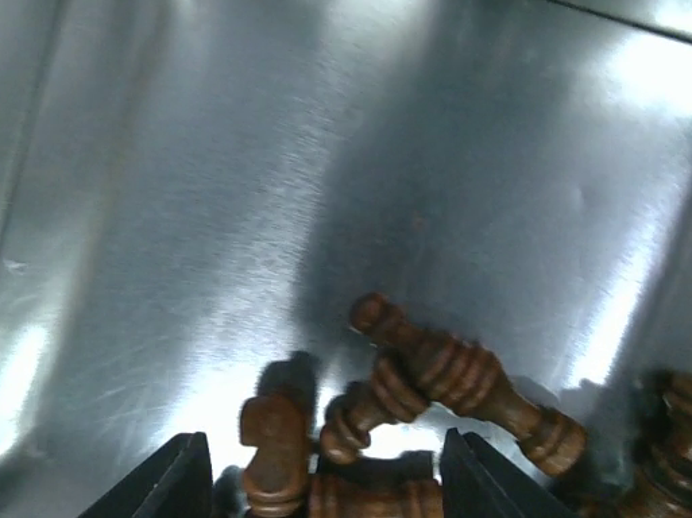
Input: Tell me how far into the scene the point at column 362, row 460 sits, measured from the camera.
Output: About 12.9cm
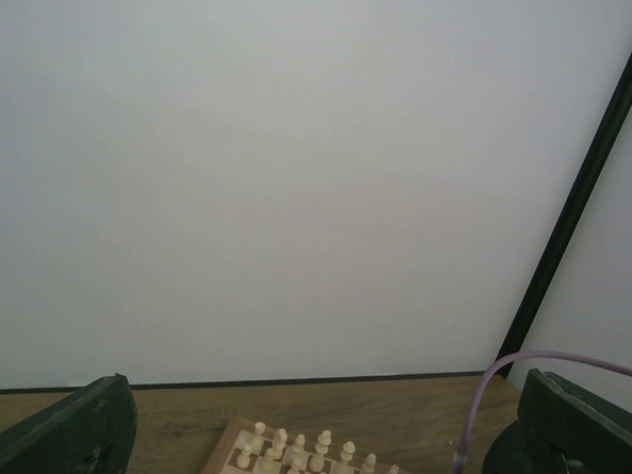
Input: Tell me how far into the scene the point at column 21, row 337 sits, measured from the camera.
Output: About 55.5cm
